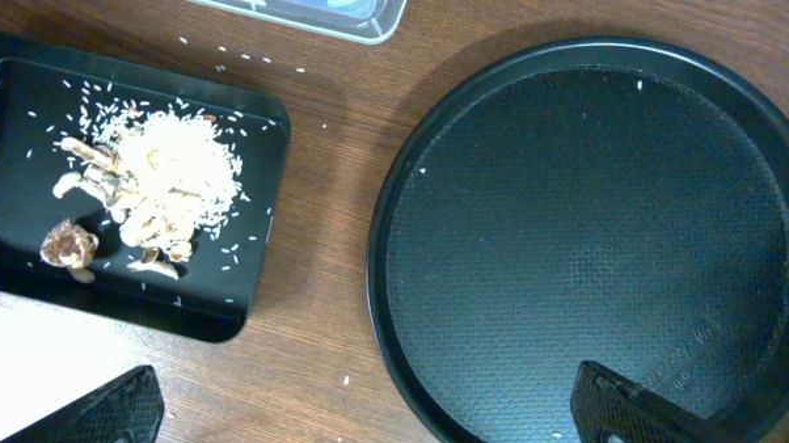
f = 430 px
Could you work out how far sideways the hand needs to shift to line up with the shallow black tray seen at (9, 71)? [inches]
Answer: 11.7 in left.
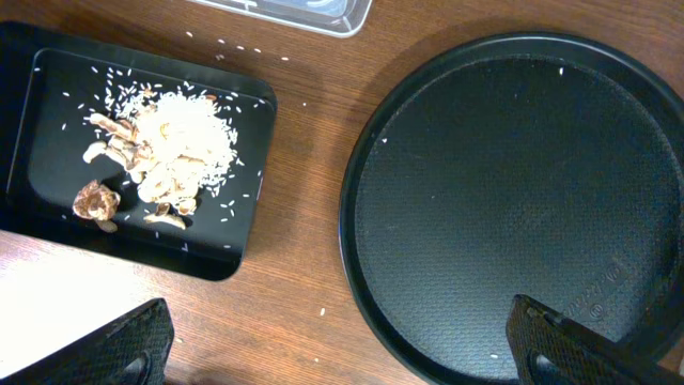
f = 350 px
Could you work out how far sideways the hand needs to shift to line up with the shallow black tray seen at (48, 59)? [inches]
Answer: 11.7 in left.
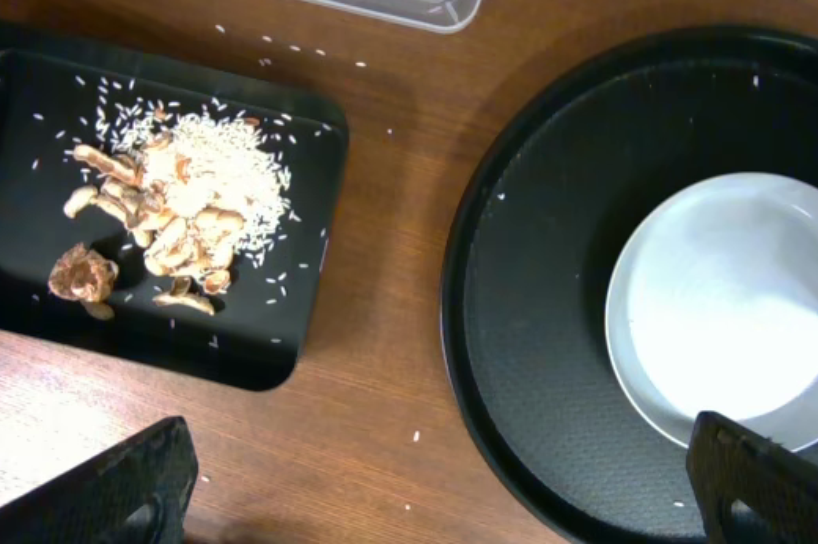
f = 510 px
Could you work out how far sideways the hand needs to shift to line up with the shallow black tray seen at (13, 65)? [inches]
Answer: 11.7 in left.
